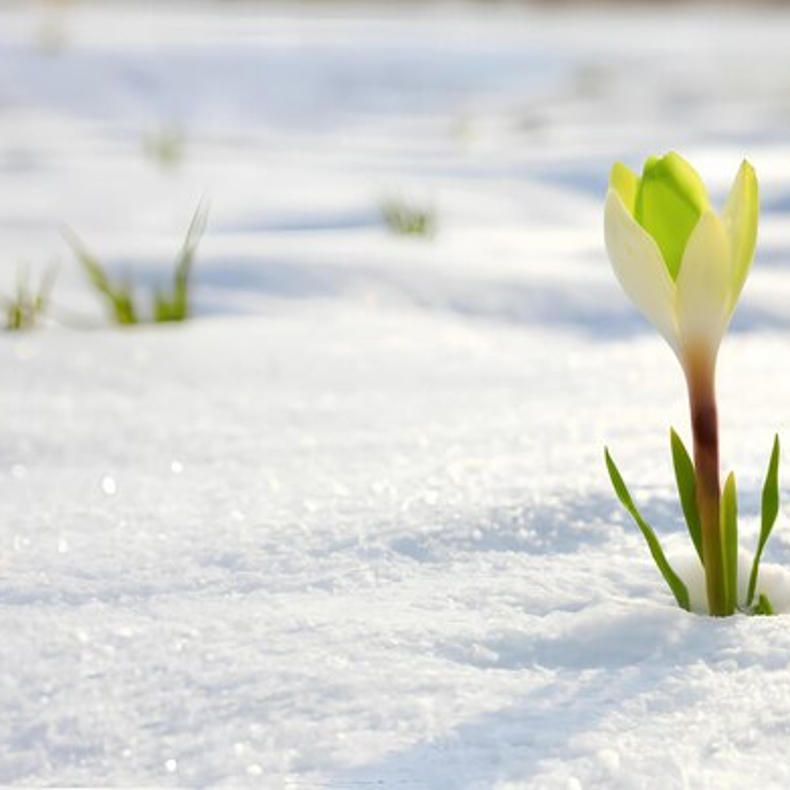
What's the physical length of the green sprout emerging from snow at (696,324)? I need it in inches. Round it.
4 in.
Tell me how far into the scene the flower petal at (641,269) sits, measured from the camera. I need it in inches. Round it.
26 in.
